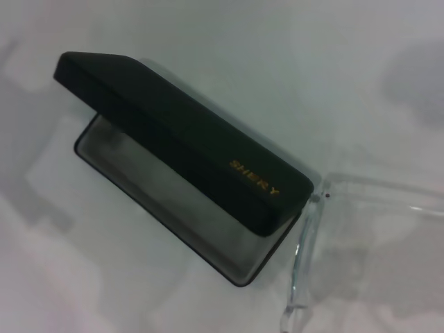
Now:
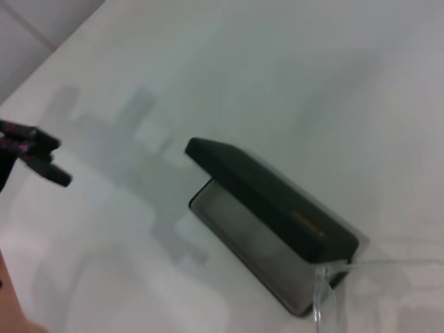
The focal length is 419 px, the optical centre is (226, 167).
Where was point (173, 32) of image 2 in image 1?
out of view
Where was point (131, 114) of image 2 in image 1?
out of view
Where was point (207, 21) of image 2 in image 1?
out of view
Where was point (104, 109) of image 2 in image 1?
out of view
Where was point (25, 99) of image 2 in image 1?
out of view
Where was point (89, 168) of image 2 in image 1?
out of view
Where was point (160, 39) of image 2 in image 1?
out of view
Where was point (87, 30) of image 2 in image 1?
out of view
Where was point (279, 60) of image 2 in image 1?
out of view
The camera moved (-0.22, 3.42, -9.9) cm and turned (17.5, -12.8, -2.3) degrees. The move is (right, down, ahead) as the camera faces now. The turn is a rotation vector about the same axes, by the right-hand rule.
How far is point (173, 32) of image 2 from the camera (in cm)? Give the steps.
Same point in image 1: out of view, so can't triangulate
Depth ≈ 59.8 cm
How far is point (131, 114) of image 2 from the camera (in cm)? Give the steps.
Same point in image 1: out of view, so can't triangulate
Depth ≈ 54.6 cm
